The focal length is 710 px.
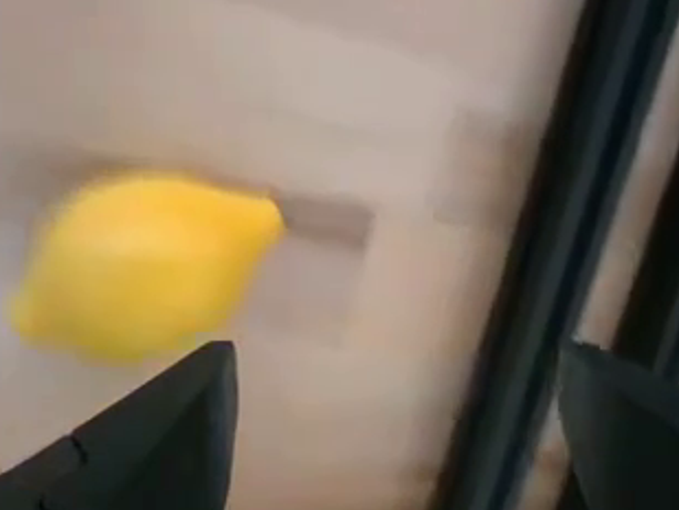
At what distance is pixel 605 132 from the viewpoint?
0.666 feet

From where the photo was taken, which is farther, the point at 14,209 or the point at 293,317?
the point at 293,317

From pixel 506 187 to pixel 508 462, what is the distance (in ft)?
0.30

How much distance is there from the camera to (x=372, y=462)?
23.2cm

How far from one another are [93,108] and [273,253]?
6.0cm

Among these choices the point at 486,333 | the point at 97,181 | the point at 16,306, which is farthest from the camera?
the point at 486,333

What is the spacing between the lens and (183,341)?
0.17 m

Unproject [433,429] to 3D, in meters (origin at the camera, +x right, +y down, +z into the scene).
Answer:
(0.031, 0.058, 0.237)

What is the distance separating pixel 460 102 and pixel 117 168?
0.10 meters

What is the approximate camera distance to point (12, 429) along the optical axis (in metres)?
0.19

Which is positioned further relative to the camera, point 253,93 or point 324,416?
point 324,416

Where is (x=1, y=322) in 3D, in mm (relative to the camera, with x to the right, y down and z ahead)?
(-85, 17, 181)

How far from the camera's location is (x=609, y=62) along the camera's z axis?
0.20m

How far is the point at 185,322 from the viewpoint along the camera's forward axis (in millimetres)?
165

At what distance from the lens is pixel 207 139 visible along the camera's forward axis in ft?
0.61

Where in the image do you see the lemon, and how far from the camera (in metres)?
(139,264), 0.155 metres

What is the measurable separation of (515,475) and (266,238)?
0.12m

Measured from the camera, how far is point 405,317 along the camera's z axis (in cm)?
22.1
